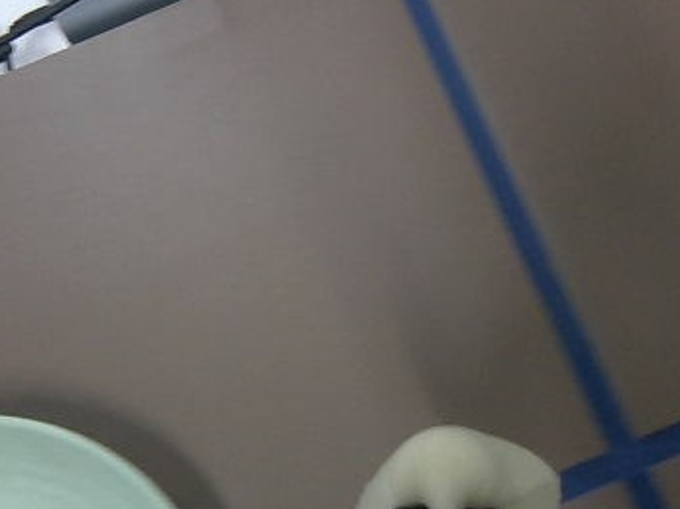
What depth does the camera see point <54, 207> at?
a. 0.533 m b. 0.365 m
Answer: b
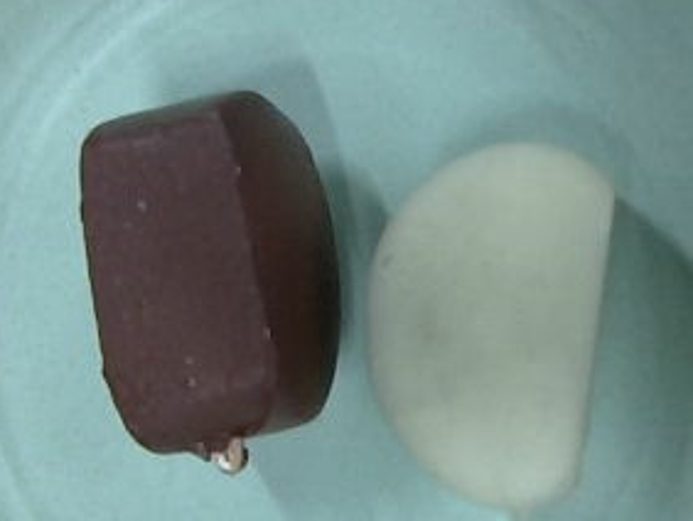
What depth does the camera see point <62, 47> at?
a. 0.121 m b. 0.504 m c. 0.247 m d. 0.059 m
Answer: c
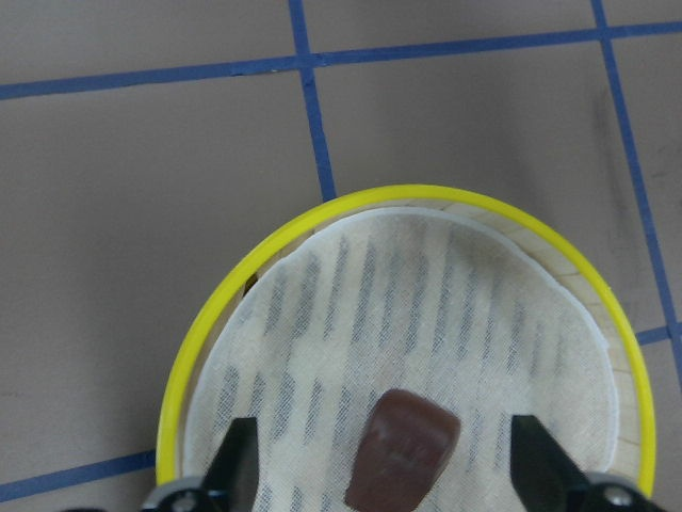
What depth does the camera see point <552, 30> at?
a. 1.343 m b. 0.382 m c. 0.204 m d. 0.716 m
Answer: b
